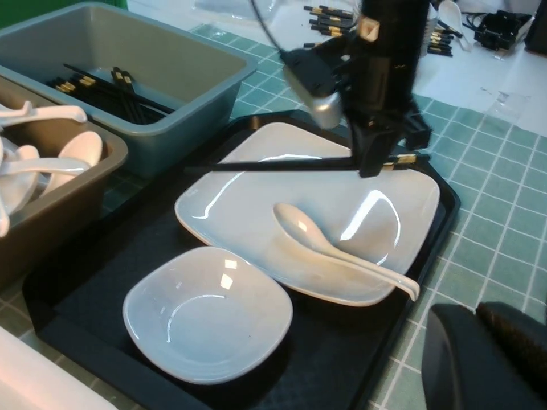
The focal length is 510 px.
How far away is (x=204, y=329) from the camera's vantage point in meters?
0.451

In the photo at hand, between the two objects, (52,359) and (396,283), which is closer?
(52,359)

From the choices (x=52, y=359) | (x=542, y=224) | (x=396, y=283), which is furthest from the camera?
(x=542, y=224)

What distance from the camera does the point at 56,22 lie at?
72.2 cm

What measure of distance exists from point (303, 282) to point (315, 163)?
0.126 meters

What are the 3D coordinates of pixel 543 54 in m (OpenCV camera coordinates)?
(0.518, -0.289, 0.999)

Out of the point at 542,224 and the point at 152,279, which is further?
the point at 542,224

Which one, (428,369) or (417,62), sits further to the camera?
(417,62)

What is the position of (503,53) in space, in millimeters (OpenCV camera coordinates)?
(436, -286, 986)

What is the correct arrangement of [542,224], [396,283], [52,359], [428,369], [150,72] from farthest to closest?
[150,72], [542,224], [396,283], [52,359], [428,369]

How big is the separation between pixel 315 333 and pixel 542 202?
14.20 inches

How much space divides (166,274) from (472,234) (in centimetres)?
34.3

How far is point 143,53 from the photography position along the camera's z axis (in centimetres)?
74.9

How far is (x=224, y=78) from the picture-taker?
27.42 inches

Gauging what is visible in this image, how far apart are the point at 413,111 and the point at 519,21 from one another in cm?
73.3

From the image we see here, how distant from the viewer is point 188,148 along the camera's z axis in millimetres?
634

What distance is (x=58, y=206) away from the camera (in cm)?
45.5

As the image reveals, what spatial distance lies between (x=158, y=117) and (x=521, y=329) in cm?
64.5

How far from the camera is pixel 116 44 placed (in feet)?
2.513

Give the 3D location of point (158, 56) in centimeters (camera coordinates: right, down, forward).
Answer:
(-16.3, -21.1, 73.6)

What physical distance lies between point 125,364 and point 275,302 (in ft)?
0.442

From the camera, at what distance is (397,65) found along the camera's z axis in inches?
16.94

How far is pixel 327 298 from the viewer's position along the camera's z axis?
476 mm
